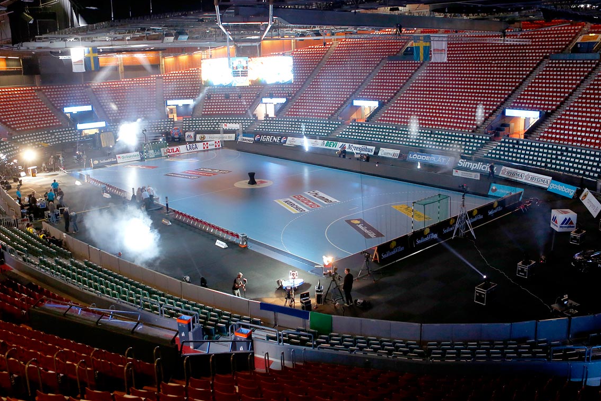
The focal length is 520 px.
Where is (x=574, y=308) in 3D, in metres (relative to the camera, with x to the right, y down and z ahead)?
(7.92, 3.11, 15.08)

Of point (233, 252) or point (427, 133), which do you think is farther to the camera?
point (427, 133)

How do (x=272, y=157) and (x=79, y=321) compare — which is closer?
(x=79, y=321)

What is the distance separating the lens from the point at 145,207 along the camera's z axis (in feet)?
88.7

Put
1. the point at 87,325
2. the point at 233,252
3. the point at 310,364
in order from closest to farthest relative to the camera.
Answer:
the point at 87,325, the point at 310,364, the point at 233,252

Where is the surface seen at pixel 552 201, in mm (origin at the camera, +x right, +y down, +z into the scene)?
(12622, 45, 25861)

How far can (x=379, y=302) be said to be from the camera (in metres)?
16.7

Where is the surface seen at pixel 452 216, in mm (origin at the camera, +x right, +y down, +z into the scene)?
(6698, 716, 22791)

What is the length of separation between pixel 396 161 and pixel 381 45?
17.4 m

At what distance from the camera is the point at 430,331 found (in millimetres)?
13599

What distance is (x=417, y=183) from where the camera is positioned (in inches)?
1235

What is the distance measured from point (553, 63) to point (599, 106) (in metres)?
6.61

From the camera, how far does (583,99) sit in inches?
1281

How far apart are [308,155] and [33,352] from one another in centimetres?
3097

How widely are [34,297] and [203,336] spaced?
167 inches

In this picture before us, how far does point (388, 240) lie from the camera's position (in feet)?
70.7

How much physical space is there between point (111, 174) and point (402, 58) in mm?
26168

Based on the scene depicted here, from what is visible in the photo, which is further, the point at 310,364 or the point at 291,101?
the point at 291,101

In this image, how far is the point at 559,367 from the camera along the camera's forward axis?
11.8 metres

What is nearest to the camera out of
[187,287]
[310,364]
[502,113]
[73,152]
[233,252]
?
[310,364]

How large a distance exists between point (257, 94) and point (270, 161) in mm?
14930

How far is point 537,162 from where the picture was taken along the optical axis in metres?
30.7

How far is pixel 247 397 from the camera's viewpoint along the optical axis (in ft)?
26.6
